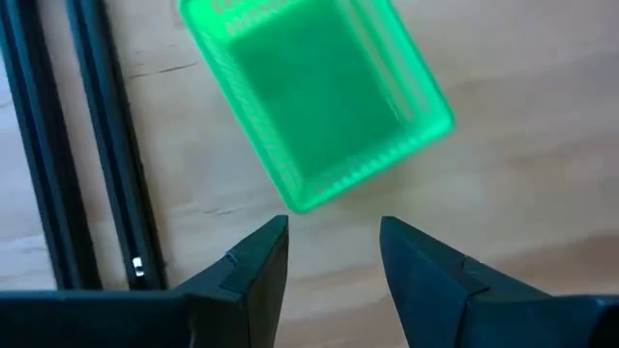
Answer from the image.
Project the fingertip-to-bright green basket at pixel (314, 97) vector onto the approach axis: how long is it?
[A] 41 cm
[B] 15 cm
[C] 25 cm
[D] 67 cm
B
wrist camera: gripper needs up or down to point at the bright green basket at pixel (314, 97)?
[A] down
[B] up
B
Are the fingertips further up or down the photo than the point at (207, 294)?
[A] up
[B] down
A
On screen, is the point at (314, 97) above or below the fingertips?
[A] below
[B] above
B
